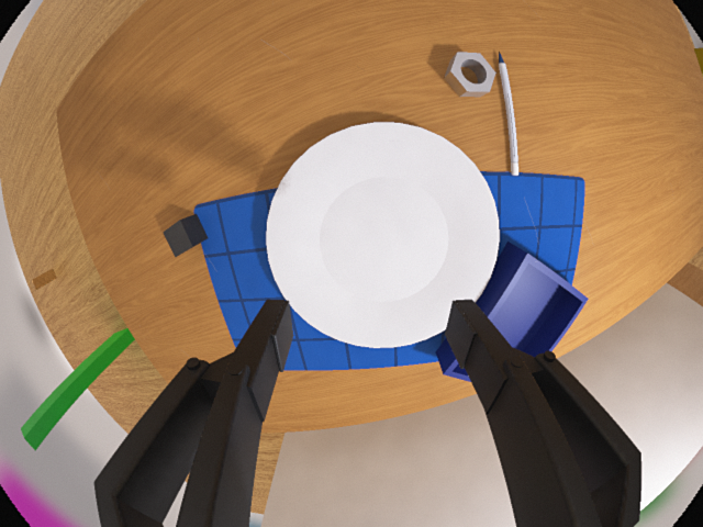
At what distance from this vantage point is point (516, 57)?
0.530 feet

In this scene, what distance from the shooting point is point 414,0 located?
14.9 centimetres

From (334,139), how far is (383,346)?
0.200m

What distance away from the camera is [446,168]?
0.197 metres

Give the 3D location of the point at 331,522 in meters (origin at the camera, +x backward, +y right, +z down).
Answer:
(-0.348, -0.043, 0.547)

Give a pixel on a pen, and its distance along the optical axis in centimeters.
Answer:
(509,116), 18.2 centimeters

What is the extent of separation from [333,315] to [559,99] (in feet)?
1.114

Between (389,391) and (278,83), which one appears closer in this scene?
(278,83)

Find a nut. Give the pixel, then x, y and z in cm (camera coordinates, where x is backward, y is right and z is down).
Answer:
(476,67), at (-16.5, 11.2, -17.6)

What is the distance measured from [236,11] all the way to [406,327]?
1.248 ft

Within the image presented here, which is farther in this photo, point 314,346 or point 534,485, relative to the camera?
point 314,346

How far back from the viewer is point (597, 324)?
0.266 meters

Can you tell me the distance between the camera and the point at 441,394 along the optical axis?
0.311 metres

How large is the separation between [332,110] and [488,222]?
0.556 ft

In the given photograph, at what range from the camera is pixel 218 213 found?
9.19 inches

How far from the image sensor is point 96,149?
0.204m

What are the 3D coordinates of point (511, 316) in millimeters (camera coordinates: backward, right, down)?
(-258, 187, 62)

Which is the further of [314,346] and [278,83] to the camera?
[314,346]

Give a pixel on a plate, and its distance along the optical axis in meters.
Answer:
(381, 234), 0.231 meters

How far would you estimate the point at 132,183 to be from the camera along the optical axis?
0.223m

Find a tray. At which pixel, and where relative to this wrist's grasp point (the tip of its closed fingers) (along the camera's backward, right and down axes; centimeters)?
[525,309], offset (-14.3, 19.7, 2.9)

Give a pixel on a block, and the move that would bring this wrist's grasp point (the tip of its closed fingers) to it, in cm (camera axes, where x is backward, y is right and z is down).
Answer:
[185,235], offset (-10.1, -16.9, -5.2)
